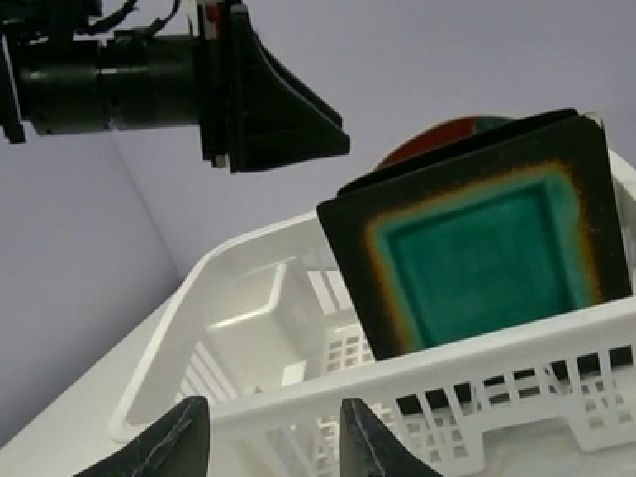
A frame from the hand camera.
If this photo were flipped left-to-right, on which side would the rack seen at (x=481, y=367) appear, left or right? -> left
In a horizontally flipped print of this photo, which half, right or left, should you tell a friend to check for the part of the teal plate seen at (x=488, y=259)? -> left
